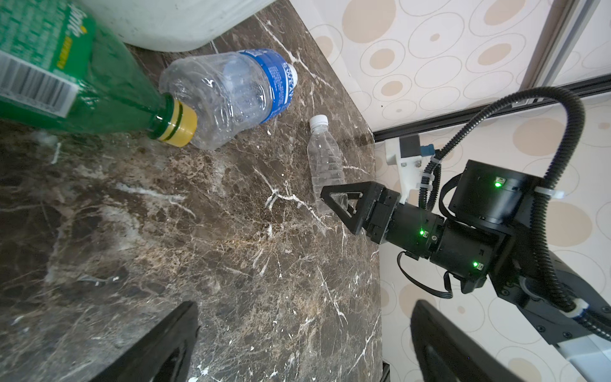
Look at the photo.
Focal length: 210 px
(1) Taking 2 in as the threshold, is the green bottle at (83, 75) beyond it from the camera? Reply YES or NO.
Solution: YES
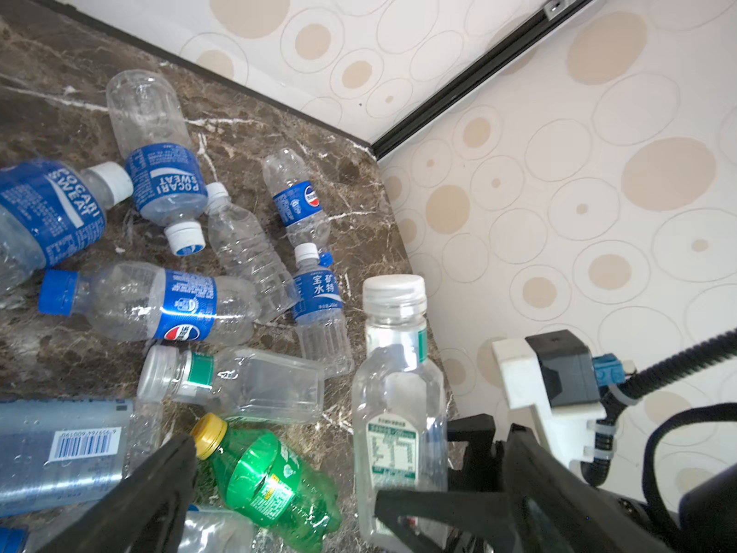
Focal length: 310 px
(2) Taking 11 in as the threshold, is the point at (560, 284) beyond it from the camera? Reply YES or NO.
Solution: YES
